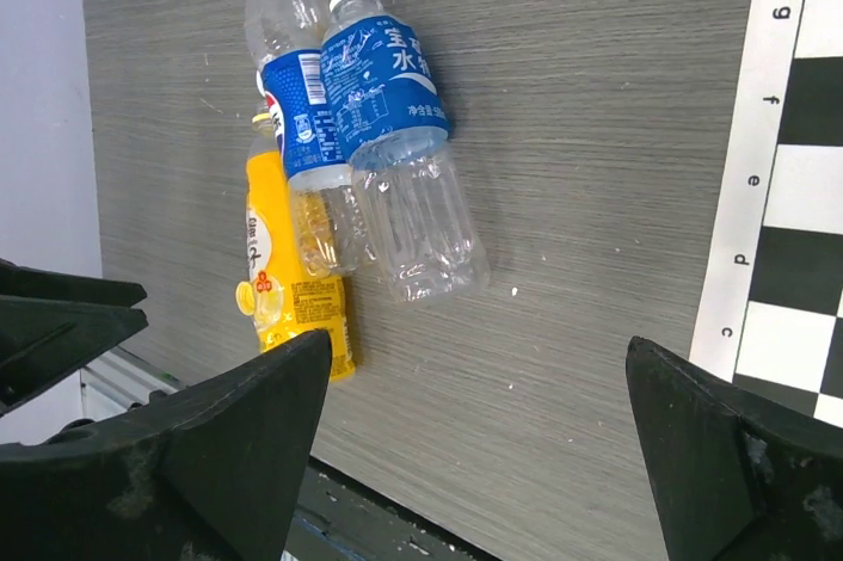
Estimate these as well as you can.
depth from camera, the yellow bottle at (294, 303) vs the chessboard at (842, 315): farther
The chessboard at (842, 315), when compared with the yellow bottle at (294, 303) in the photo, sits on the right.
